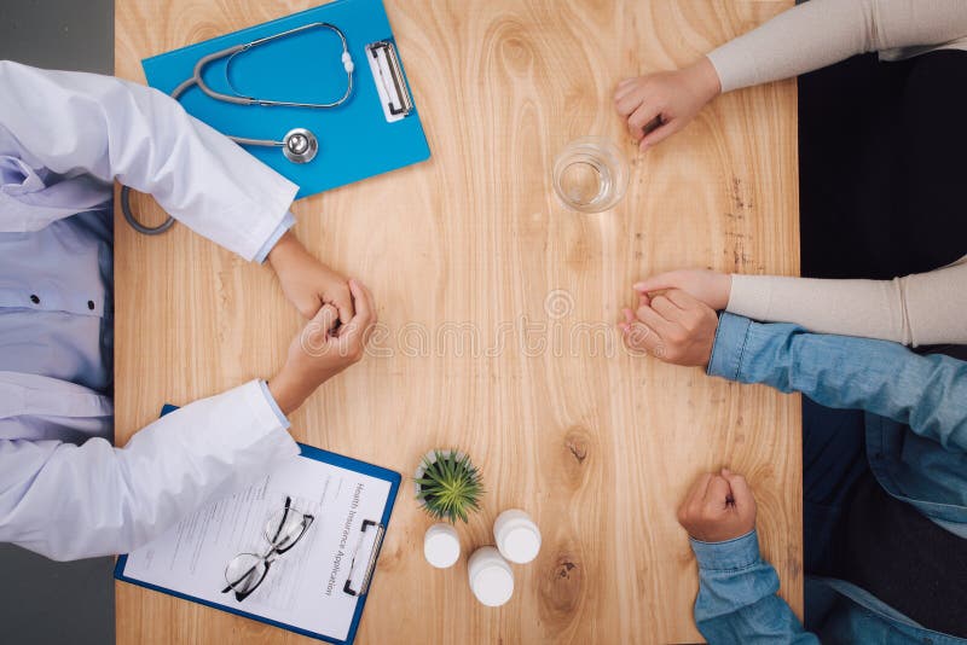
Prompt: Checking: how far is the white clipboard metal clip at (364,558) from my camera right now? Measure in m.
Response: 0.770m

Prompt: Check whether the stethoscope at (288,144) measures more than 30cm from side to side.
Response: no

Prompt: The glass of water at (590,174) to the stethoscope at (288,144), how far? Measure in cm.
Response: 37.9cm

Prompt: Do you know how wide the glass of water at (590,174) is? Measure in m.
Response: 0.097m

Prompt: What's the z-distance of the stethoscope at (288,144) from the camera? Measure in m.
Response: 0.763m

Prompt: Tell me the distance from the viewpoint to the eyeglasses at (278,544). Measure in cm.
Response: 76.7cm

